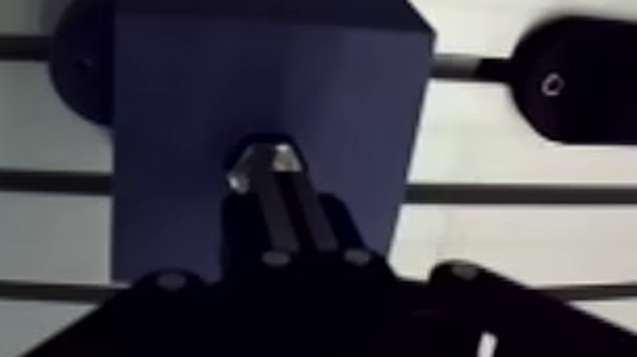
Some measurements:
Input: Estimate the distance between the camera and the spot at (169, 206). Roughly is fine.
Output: roughly 198 mm
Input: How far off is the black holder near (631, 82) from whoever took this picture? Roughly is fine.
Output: roughly 274 mm
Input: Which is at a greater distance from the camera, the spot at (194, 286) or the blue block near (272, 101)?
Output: the blue block near (272, 101)
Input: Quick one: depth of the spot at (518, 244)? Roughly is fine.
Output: roughly 319 mm
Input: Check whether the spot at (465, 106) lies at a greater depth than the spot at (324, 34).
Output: yep
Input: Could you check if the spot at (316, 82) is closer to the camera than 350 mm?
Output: yep
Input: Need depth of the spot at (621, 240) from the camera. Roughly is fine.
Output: roughly 330 mm
